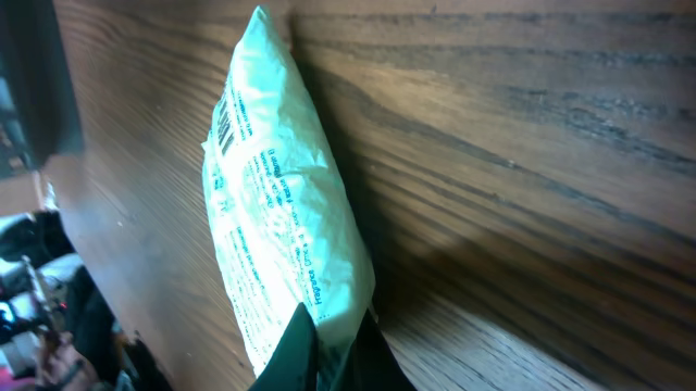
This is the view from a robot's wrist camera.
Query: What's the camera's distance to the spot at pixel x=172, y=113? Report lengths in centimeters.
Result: approx. 18.9 centimetres
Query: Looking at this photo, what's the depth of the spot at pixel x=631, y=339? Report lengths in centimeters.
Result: approx. 6.9 centimetres
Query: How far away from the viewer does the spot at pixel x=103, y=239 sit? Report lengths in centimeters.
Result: approx. 40.6 centimetres
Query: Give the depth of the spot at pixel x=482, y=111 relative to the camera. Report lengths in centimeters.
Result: approx. 7.8 centimetres
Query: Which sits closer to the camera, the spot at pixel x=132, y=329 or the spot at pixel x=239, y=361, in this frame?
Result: the spot at pixel x=239, y=361
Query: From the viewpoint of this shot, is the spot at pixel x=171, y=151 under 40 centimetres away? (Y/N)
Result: Y
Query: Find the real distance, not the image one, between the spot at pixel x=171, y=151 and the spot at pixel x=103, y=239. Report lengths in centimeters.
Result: approx. 28.2 centimetres
